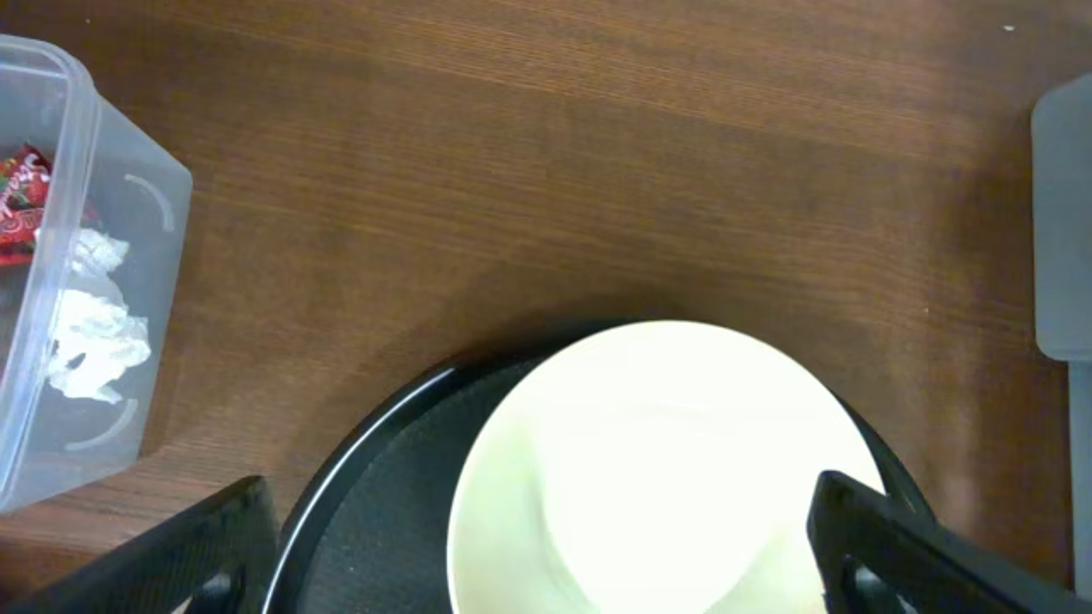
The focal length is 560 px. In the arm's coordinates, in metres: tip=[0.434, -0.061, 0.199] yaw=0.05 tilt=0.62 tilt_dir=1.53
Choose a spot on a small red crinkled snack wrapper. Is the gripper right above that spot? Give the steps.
Small red crinkled snack wrapper: at (28, 210)
Where the gripper would land: (520, 435)
Error right in the picture ≈ -0.244 m
Error up in the picture ≈ 0.105 m
Picture right, in the arm's axes = (cos(yaw), sin(yaw)) = (cos(0.05), sin(0.05)) = (0.999, 0.050)
Picture up, in the arm's axes = (-sin(yaw), cos(yaw)) = (-0.050, 0.999)
Move = error right * picture right + error up * picture up = -0.244 * (0.999, 0.050) + 0.105 * (-0.050, 0.999) = (-0.249, 0.093) m
Goal = tip + move = (0.434, -0.061) + (-0.249, 0.093) = (0.185, 0.032) m
Distance to move = sqrt((-0.249)^2 + 0.093^2) = 0.266 m
Lined up (within 0.02 m)? 0.266 >= 0.02, so no
